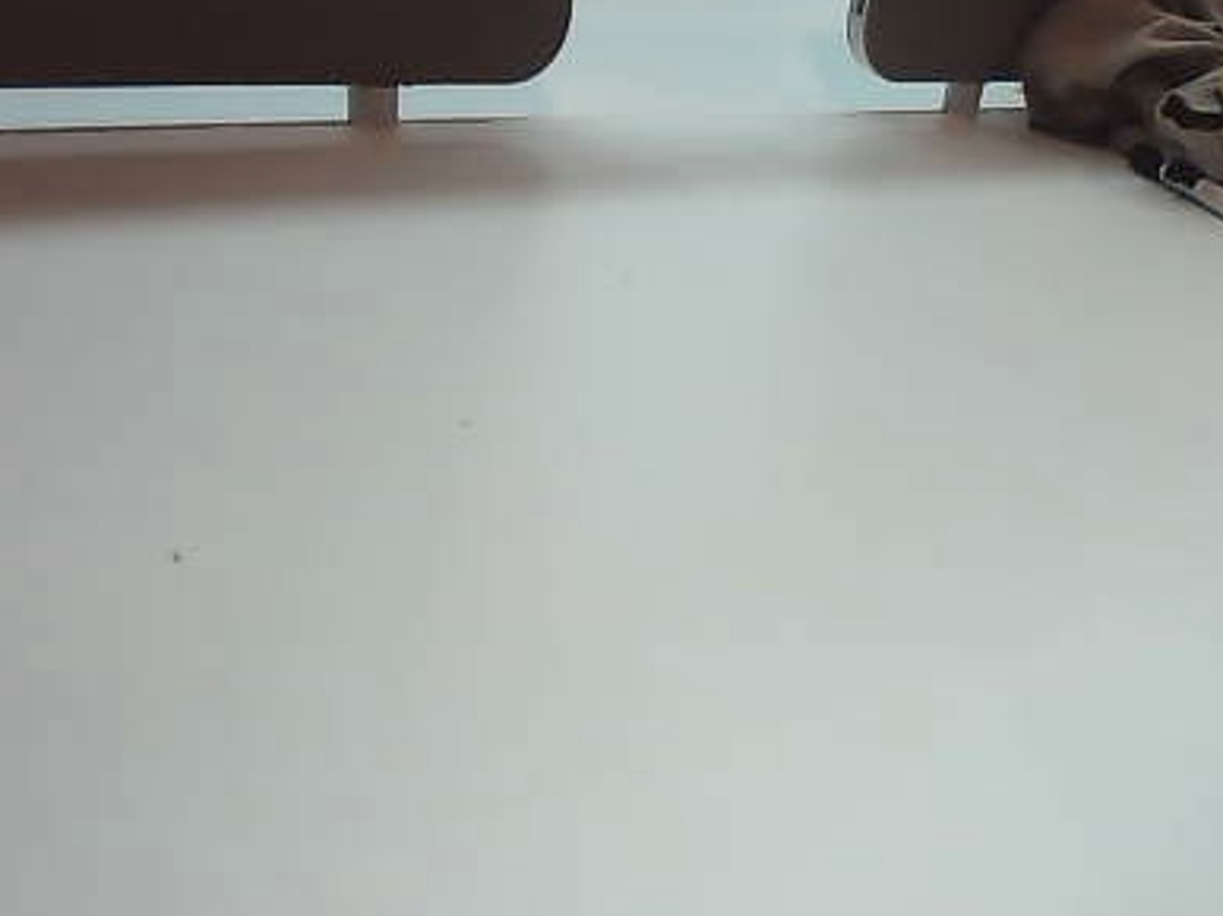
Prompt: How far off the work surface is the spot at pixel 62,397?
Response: about 0.0 inches

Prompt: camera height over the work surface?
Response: about 8.4 inches

